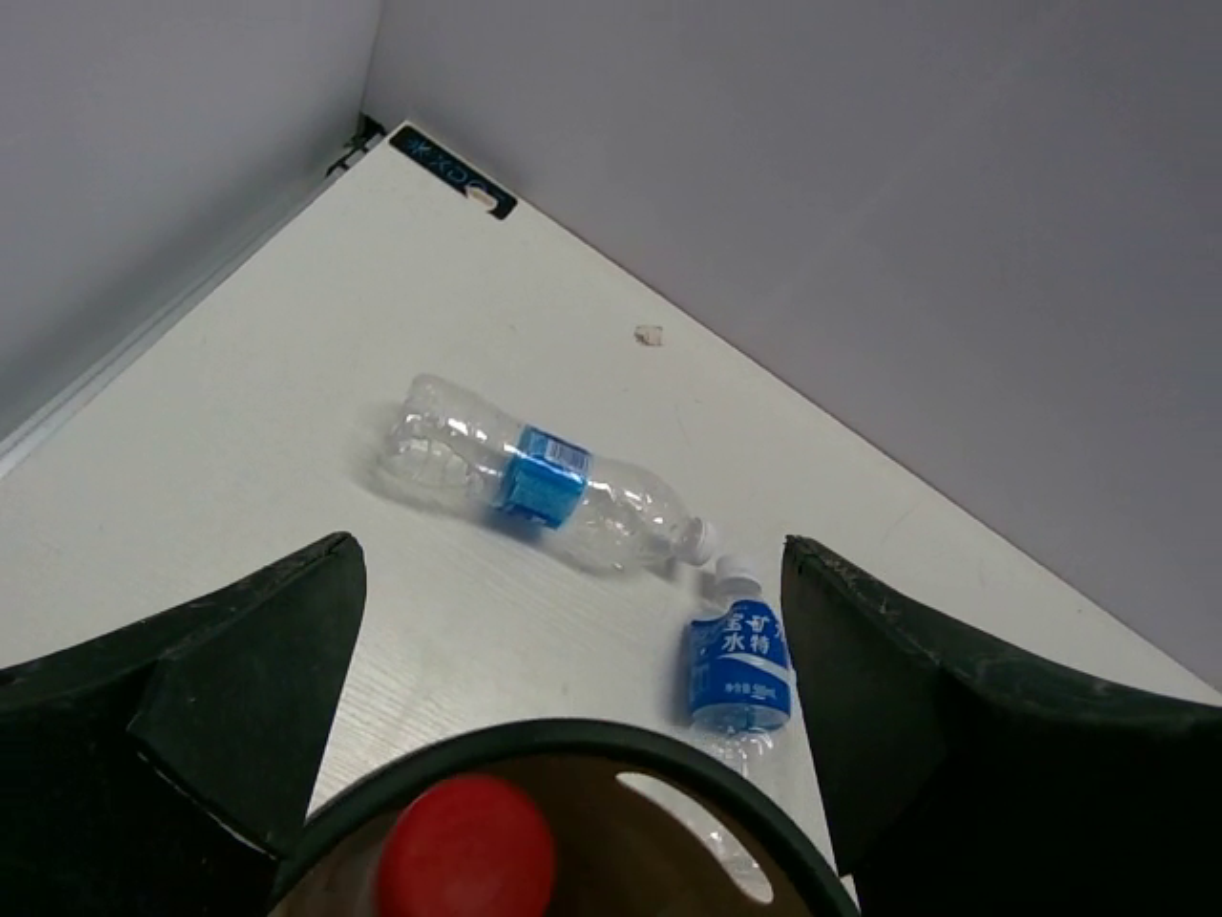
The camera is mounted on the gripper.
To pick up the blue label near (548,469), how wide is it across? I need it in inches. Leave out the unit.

1.9

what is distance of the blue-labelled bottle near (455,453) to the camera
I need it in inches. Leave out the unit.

18.4

